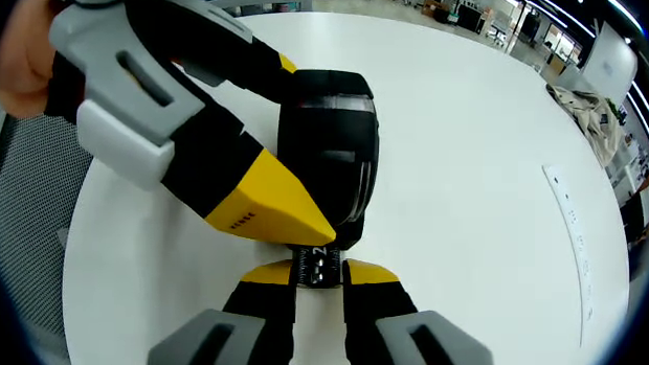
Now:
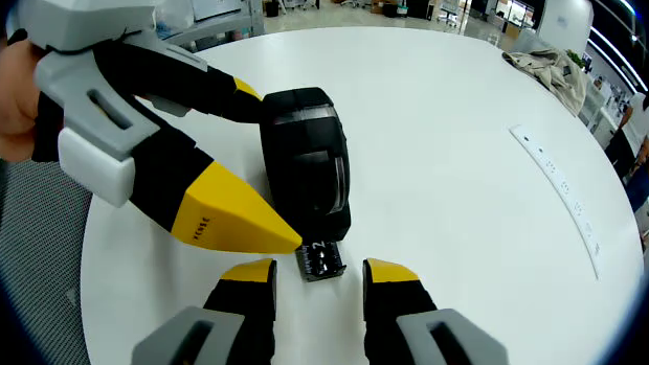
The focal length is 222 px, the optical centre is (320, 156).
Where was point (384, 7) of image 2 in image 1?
[436, 11]
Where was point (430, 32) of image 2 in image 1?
[477, 46]
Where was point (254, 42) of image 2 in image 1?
[299, 16]
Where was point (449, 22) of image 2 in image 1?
[497, 40]
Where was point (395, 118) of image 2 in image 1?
[430, 126]
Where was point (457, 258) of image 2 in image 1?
[460, 293]
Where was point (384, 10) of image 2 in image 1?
[435, 14]
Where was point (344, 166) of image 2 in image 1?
[371, 171]
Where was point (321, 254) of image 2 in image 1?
[320, 262]
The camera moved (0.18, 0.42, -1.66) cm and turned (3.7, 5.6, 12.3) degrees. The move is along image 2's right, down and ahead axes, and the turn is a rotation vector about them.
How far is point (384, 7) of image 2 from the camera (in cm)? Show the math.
Same point in image 1: (436, 11)
Lens distortion: too large to triangulate
Depth ≈ 342.7 cm
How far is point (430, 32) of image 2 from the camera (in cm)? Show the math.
Same point in image 1: (477, 46)
Lens distortion: too large to triangulate
Depth ≈ 54.9 cm
